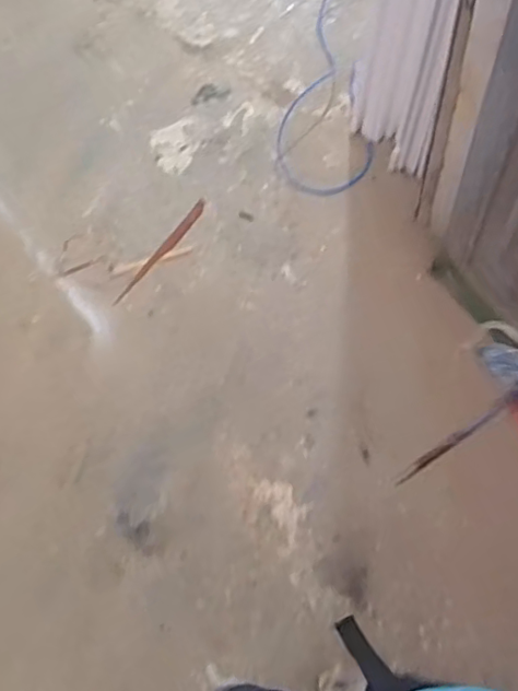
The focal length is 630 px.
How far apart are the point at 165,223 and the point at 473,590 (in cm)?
132.8

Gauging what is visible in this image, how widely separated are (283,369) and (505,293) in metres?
0.607

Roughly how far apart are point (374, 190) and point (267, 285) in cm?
44.1

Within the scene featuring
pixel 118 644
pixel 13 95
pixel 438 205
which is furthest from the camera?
pixel 13 95

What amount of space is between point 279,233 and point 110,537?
0.975m

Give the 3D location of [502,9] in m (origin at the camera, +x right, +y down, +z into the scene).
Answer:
(0.452, -0.625, 1.142)

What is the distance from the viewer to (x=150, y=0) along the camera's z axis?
8.004 feet

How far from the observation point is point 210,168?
2.040m

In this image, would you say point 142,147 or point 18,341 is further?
point 142,147

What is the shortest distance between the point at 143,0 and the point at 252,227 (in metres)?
1.202

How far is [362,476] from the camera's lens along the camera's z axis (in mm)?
1612

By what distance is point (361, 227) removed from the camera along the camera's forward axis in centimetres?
186.0

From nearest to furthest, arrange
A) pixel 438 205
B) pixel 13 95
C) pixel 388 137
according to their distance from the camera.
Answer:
pixel 438 205, pixel 388 137, pixel 13 95

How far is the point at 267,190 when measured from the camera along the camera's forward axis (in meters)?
1.970

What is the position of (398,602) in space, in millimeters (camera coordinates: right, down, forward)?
(322, 593, 1473)

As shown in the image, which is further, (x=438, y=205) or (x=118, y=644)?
(x=438, y=205)

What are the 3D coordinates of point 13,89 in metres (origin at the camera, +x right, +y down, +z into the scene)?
(-0.881, -0.921, 2.259)

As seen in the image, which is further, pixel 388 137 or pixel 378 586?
pixel 388 137

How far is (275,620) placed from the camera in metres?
1.466

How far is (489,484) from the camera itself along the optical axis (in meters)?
1.495

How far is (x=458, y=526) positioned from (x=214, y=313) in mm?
849

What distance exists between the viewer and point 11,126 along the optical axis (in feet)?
7.142

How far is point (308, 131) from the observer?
2050mm
